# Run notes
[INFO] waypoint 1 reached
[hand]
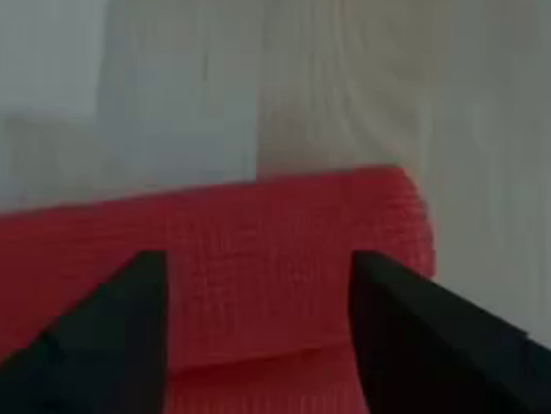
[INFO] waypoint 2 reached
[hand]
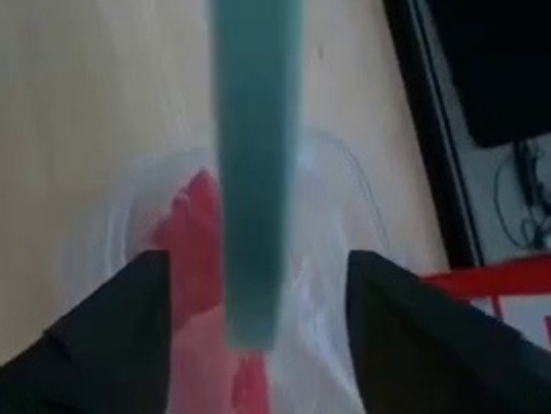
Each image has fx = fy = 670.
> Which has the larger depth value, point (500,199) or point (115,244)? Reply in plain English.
Of point (500,199) and point (115,244), the one farther from the camera is point (500,199).
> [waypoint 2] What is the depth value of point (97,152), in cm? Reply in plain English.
The distance from the camera to point (97,152) is 29.6 centimeters.
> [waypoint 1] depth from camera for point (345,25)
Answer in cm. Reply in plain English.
Relative to the camera, point (345,25) sits at a depth of 18.0 centimeters.
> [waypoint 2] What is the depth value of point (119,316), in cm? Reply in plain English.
Measured from the camera, point (119,316) is 7.8 centimeters away.
